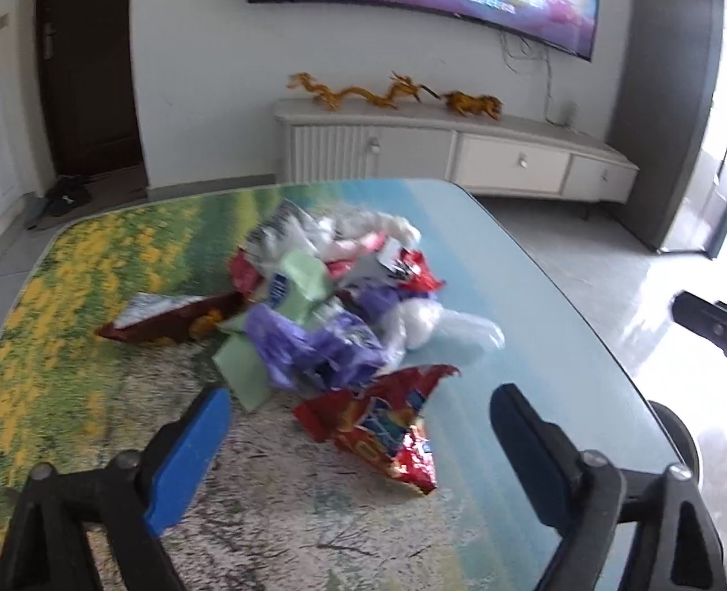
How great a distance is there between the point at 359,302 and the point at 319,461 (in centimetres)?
11.5

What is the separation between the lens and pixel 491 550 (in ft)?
0.467

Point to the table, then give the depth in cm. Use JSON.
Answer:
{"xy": [535, 338], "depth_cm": 26.2}

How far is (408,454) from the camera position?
165 mm

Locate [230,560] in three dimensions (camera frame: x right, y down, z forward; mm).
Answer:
(-68, 137, 131)

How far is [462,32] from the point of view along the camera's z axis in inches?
42.91

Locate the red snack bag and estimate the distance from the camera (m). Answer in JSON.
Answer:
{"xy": [383, 428], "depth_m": 0.159}

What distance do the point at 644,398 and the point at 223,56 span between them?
1.463 meters

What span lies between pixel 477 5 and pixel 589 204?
1222mm

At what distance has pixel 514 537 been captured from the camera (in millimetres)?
147

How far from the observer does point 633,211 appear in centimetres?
148.4

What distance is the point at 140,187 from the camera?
1473mm

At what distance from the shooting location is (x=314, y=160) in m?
1.089

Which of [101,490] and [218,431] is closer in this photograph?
[101,490]

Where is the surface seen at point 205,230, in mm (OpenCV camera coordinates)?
(-172, -70, 349)

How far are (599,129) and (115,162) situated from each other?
114.64 inches

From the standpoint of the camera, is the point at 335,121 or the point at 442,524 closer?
the point at 442,524

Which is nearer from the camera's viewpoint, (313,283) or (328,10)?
(313,283)

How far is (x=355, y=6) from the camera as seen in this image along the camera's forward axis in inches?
37.63
